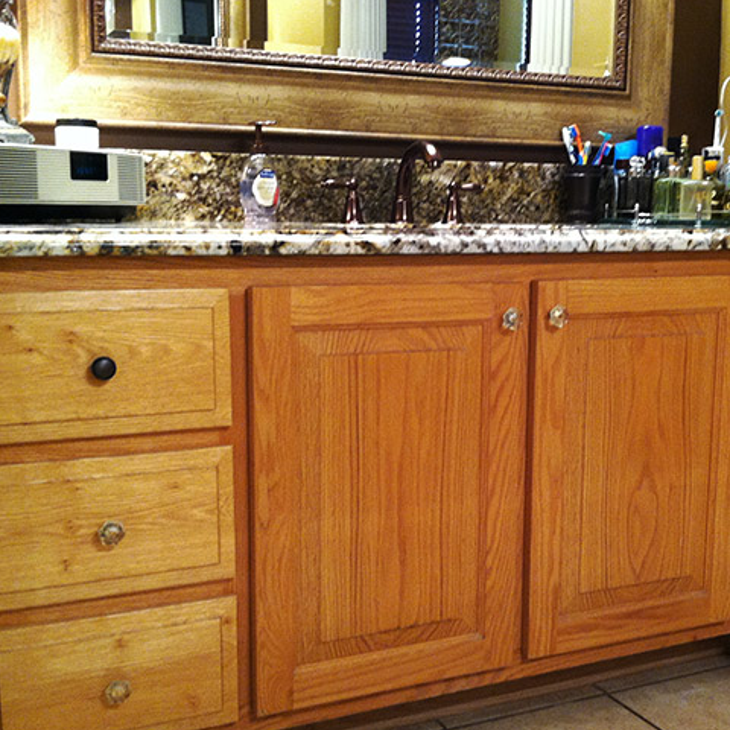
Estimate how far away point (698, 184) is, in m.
2.27
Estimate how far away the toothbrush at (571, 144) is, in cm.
235.4
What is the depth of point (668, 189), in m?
2.29
